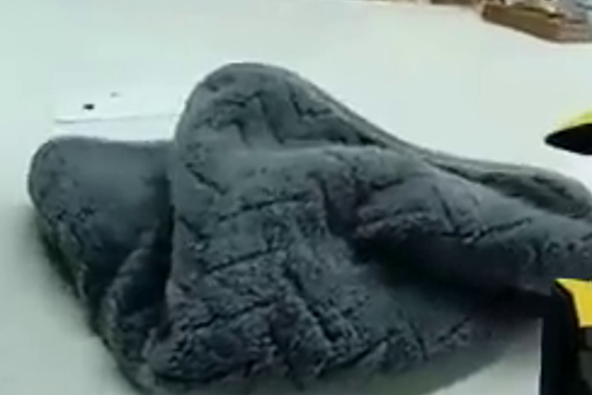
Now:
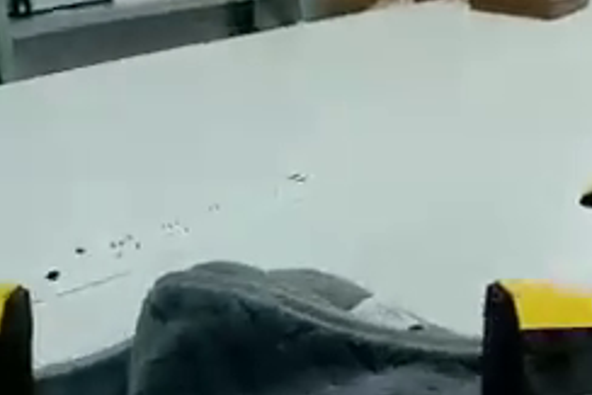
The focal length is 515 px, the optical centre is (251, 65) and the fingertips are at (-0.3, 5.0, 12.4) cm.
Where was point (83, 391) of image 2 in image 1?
[120, 158]
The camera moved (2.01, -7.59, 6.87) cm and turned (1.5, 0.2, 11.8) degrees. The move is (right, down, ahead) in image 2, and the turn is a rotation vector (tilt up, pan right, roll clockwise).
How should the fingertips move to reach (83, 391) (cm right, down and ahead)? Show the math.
Match in image 1: (120, 158)
Lens distortion: too large to triangulate
Estimated depth ≈ 18.3 cm
Right of the camera ≈ -7.4 cm
Down from the camera ≈ 14.3 cm
From the fingertips = (right, down, depth) − fingertips = (-7.4, 14.3, 18.3) − (-0.3, 5.0, 12.4) = (-7.1, 9.3, 5.9) cm
If I closed now, would that point be between the fingertips? no
